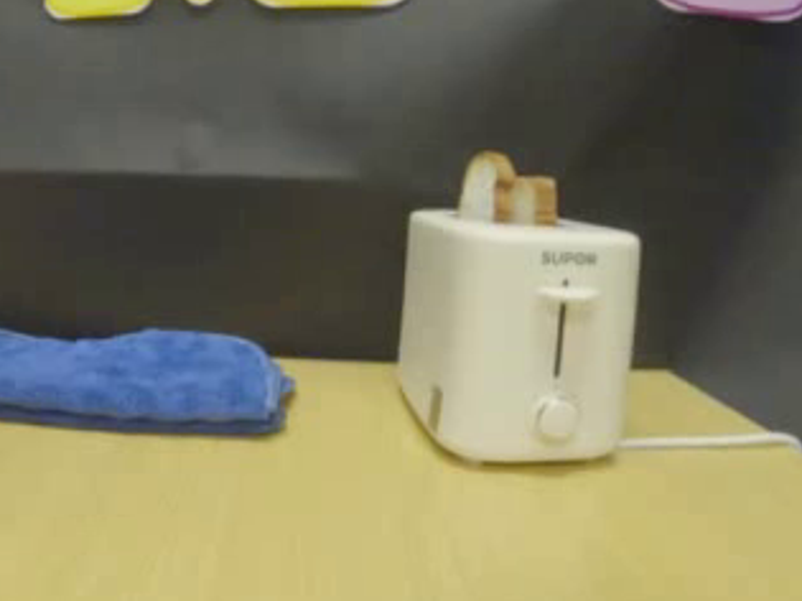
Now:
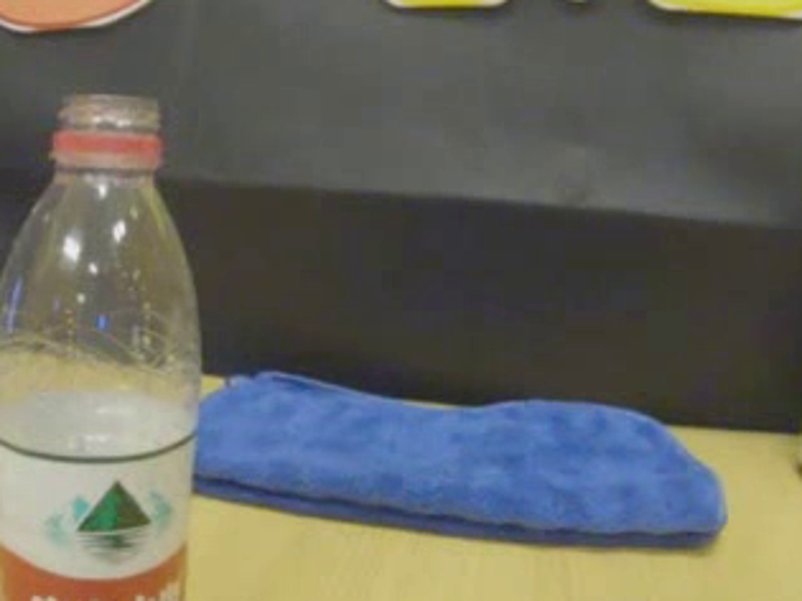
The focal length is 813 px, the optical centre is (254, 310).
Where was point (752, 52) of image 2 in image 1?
[345, 36]
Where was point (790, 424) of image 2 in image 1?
[391, 351]
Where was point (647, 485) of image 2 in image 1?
[210, 382]
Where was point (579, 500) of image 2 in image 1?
[151, 394]
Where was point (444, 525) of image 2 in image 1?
[50, 418]
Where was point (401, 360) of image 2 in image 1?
[62, 310]
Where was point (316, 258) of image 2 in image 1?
out of view
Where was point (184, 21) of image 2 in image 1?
out of view
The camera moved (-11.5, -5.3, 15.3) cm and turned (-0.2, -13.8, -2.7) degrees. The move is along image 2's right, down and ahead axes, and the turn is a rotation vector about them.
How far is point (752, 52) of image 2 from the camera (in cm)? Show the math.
In image 1: (345, 36)
Lens distortion: too large to triangulate
Depth by eye: about 49.4 cm
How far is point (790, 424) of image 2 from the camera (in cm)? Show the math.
In image 1: (391, 351)
Lens distortion: too large to triangulate
Depth by eye: about 54.0 cm
